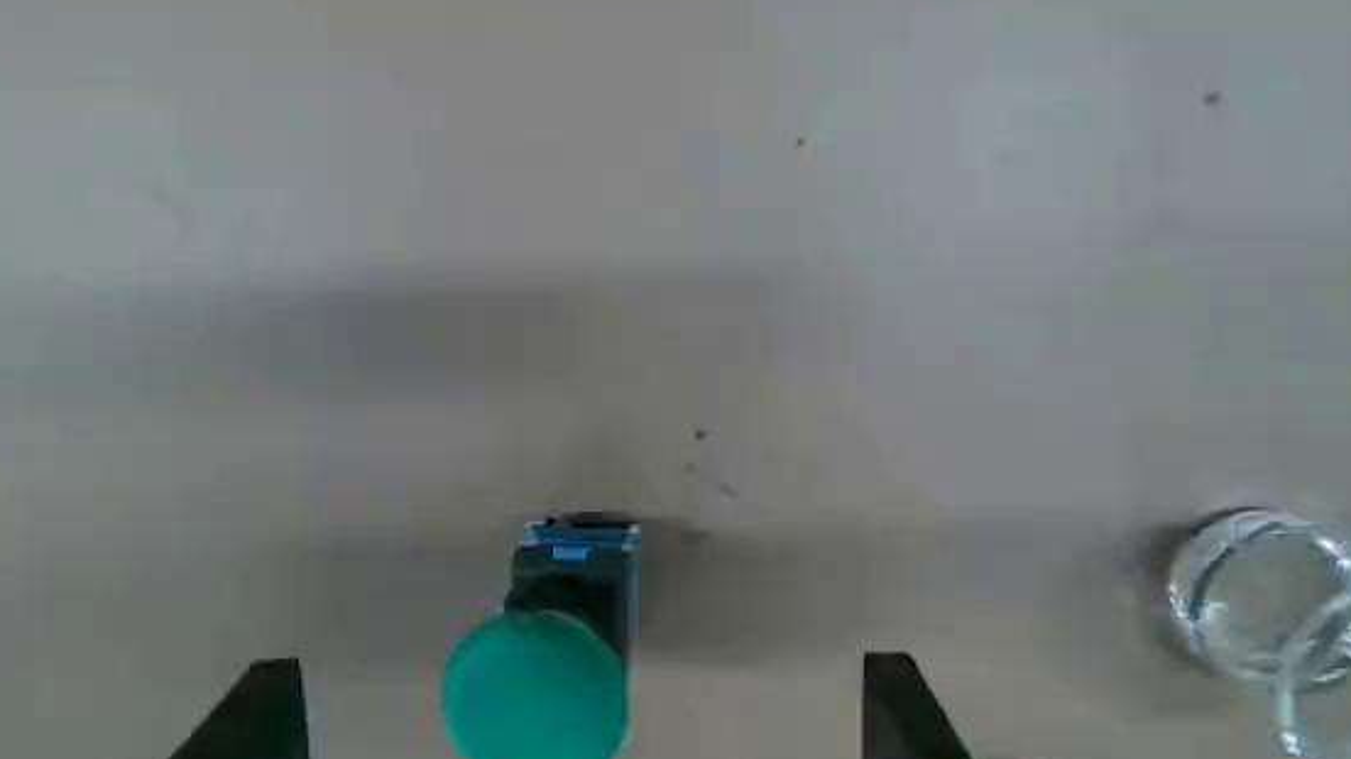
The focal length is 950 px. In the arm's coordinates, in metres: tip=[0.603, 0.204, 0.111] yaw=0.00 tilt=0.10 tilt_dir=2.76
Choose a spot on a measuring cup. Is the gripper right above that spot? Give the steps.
Measuring cup: pixel (1305, 625)
Spot straight below the gripper: (650, 499)
Gap right in the image ≈ 0.172 m
Gap up in the image ≈ -0.032 m
Image right, in the arm's axes = (cos(yaw), sin(yaw)) = (cos(0.00), sin(0.00)) = (1.000, 0.000)
Image up, in the arm's axes = (-sin(yaw), cos(yaw)) = (0.000, 1.000)
Move = gap right × image right + gap up × image up = 0.172 × (1.000, 0.000) + (-0.032) × (0.000, 1.000) = (0.172, -0.032) m
Goal = tip + move = (0.603, 0.204) + (0.172, -0.032) = (0.775, 0.172) m
Length of the move = √(0.172² + (-0.032)²) = 0.175 m
Lined up (within 0.02 m)? 0.175 ≥ 0.02, so no
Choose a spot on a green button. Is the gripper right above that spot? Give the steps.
Green button: pixel (539, 701)
Spot straight below the gripper: (650, 499)
Gap right in the image ≈ -0.015 m
Gap up in the image ≈ -0.021 m
Image right, in the arm's axes = (cos(yaw), sin(yaw)) = (cos(0.00), sin(0.00)) = (1.000, 0.000)
Image up, in the arm's axes = (-sin(yaw), cos(yaw)) = (0.000, 1.000)
Move = gap right × image right + gap up × image up = -0.015 × (1.000, 0.000) + (-0.021) × (0.000, 1.000) = (-0.015, -0.021) m
Goal = tip + move = (0.603, 0.204) + (-0.015, -0.021) = (0.588, 0.183) m
Length of the move = √((-0.015)² + (-0.021)²) = 0.026 m
Lined up (within 0.02 m)? 0.026 ≥ 0.02, so no
